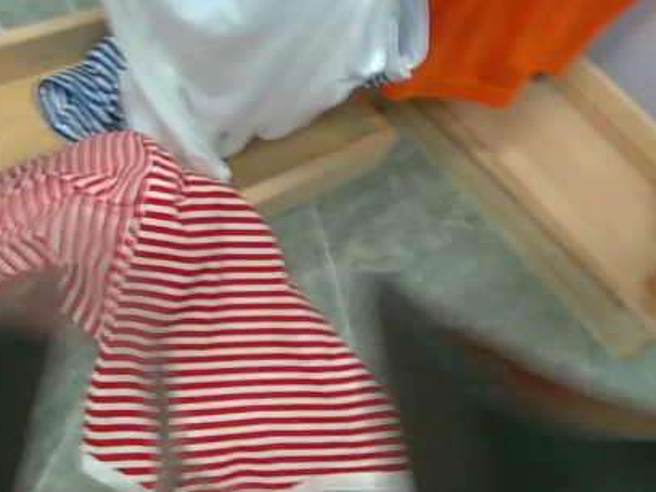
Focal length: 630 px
[request] Relative to my fingertips, how far to the side is the striped cloth at (166, 259)? [inches] Answer in a sentence.
[reply] Compared with the fingertips, the striped cloth at (166, 259) sits off to the side by 1.9 inches left.
[request] Say whether the orange garment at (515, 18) is left of the gripper.
[reply] No.
[request] Check the distance from my fingertips to the white fabric at (248, 20). [inches] Answer in a sentence.
[reply] Right now, the white fabric at (248, 20) is 9.4 inches from the gripper tips.
[request] What's the z-distance of the striped cloth at (166, 259) from the camera? [inches] Answer in a sentence.
[reply] The scene depth at the striped cloth at (166, 259) is 16.8 inches.
